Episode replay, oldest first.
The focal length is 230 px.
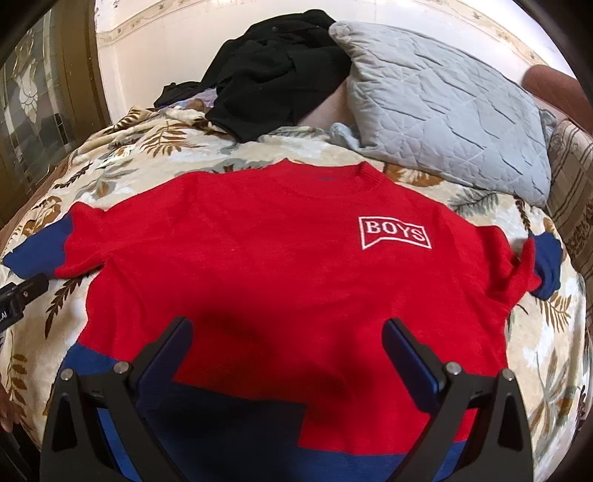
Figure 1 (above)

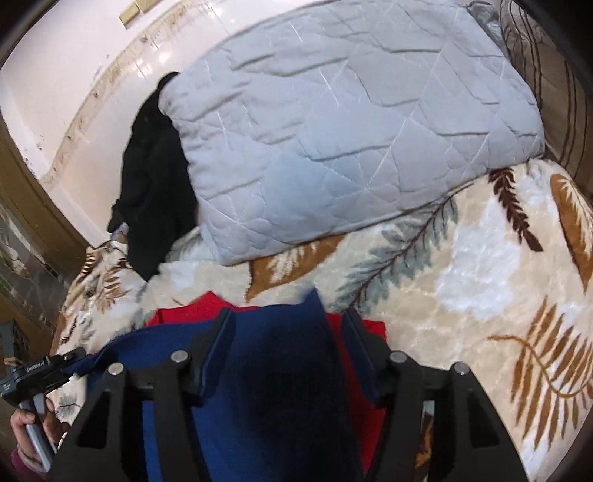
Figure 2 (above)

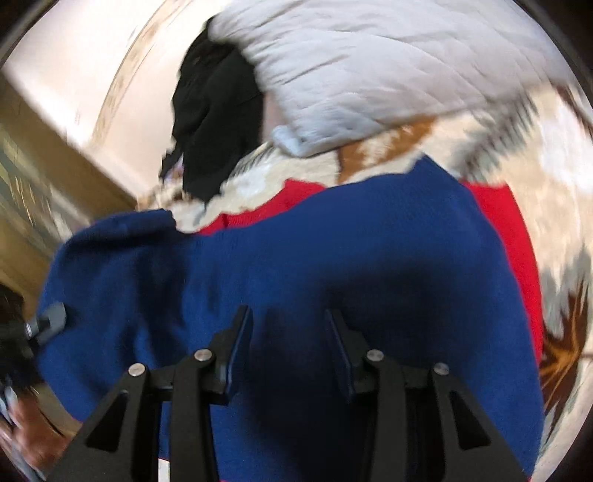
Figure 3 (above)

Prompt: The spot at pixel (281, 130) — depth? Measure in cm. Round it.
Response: It's about 28 cm away.

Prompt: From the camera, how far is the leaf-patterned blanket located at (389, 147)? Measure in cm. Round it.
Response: Looks like 19 cm.

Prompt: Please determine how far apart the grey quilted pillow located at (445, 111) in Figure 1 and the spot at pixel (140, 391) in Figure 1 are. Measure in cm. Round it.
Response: About 49 cm.

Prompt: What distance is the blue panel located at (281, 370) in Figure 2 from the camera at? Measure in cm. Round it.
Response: That's 16 cm.

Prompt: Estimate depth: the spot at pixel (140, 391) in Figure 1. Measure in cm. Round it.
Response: Estimated at 6 cm.

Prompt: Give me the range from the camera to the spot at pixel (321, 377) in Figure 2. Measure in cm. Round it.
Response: Roughly 15 cm.

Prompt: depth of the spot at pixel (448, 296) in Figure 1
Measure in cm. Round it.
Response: 18 cm from the camera.

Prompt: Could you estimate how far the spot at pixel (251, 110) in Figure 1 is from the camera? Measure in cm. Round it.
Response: 40 cm.

